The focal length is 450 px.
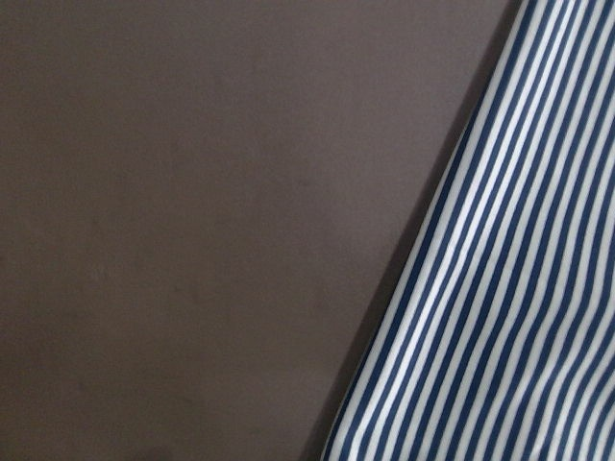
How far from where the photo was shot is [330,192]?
0.165m

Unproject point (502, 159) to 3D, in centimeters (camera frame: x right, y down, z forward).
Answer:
(7.3, -2.7, 16.6)

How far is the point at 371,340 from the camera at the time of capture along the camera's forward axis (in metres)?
0.166

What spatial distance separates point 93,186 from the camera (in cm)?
16.0

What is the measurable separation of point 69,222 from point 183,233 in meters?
0.040

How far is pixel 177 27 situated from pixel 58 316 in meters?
0.113

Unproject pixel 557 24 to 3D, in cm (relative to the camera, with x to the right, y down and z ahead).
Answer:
(9.5, -7.9, 16.8)

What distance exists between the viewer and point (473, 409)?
0.166m

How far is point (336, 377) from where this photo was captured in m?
0.166

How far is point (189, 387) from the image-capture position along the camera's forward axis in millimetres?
163

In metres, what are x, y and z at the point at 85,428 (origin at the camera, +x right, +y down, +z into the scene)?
(-0.081, 0.071, 0.161)

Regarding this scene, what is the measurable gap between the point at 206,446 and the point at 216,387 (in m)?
0.022

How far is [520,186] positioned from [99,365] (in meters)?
0.168

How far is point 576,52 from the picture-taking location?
6.62 inches

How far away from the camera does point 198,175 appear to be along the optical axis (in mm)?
163

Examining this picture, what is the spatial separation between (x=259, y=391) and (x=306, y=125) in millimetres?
100

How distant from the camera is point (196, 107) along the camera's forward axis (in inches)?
6.38

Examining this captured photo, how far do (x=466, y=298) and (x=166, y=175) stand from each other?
0.391ft
